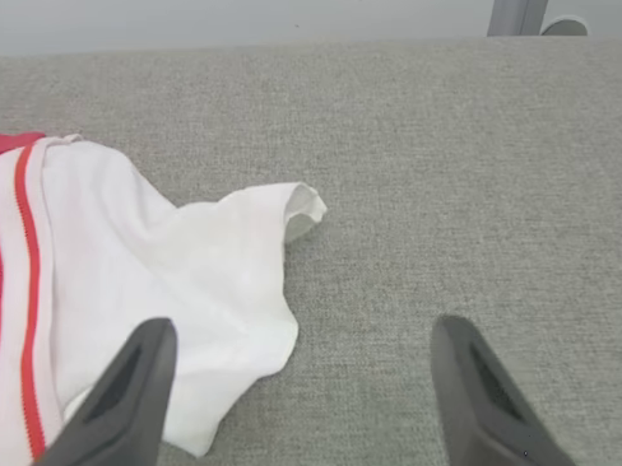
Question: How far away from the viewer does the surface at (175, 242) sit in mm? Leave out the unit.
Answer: 193

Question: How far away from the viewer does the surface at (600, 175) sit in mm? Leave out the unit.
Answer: 262

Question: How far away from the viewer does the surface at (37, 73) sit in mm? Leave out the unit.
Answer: 316

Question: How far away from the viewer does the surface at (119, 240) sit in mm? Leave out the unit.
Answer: 195

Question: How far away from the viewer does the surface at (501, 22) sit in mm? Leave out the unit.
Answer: 511

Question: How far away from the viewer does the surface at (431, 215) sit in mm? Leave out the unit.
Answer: 239

